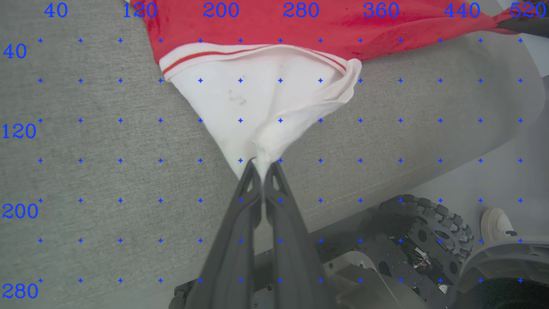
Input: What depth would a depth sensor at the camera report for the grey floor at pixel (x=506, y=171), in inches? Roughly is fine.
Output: 36 inches
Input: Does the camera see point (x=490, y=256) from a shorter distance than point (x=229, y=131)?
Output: nope
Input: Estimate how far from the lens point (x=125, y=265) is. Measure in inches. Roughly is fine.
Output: 5 inches
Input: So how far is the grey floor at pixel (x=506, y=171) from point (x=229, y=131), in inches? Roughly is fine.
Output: 53 inches
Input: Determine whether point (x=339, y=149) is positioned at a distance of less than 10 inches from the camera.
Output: yep
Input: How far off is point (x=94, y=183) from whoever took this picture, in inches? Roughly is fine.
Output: 5 inches
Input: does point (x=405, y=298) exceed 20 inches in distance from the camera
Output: nope
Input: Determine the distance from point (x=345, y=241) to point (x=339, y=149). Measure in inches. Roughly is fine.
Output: 12 inches
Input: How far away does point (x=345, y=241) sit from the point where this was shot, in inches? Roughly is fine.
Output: 17 inches
